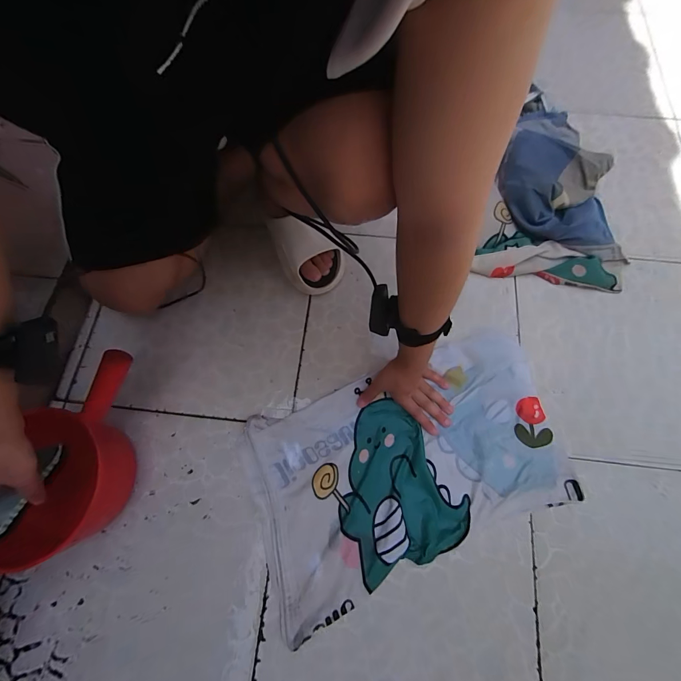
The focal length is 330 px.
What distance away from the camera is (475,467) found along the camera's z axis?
546mm

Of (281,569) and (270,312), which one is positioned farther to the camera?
(270,312)

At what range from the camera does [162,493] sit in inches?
21.39

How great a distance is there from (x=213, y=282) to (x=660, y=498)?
0.86 m

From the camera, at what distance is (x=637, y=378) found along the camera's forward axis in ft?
1.93

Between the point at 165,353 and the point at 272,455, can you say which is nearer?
the point at 272,455

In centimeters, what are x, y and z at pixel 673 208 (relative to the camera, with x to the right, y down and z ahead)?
(71.8, -28.6, 71.7)

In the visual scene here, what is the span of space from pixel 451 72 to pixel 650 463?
65.1 cm

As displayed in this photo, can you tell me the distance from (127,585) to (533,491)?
25.53 inches

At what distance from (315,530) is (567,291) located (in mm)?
644

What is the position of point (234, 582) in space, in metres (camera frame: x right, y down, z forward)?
(-0.160, 0.367, 0.504)

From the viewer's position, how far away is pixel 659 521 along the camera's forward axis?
522 millimetres

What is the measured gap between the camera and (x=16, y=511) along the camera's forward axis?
16.83 inches

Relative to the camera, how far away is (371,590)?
49.2 cm

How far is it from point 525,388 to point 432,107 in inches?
18.79

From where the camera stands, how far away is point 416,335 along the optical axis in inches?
16.76

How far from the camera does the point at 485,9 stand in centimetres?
20.2

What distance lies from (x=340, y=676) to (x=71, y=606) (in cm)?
41.0

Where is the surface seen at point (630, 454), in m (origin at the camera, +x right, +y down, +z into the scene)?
(0.472, 0.185, 0.541)

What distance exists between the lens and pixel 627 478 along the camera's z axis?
0.54 meters

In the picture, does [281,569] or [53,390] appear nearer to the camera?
[281,569]
